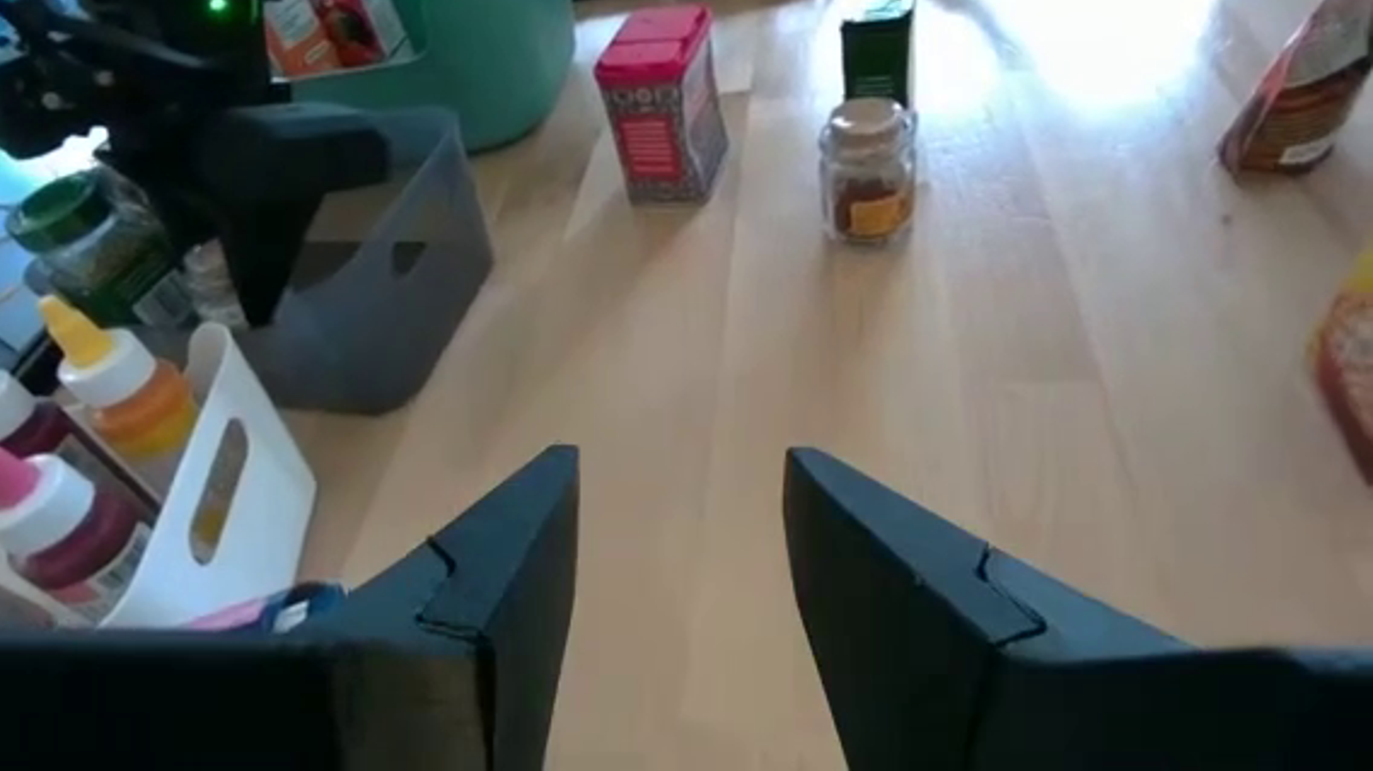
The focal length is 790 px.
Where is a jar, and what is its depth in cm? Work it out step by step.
Location: (871, 129)
Edges: (867, 100), (867, 242)
Size in pixels = 242 - 100 = 142 px
True size ≈ 6.3 cm
Distance from the camera = focal length * true size / size in pixels = 790 * 6.3 / 142 = 35.0 cm
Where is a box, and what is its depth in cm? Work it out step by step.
Location: (656, 78)
Edges: (647, 11), (674, 202)
Size in pixels = sqrt((674 - 647)^2 + (202 - 11)^2) = 193 px
True size ≈ 9.9 cm
Distance from the camera = focal length * true size / size in pixels = 790 * 9.9 / 193 = 40.5 cm
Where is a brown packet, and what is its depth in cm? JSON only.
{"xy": [1279, 141], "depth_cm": 32.1}
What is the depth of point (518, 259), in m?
0.424
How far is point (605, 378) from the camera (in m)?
0.346
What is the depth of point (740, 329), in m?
0.346
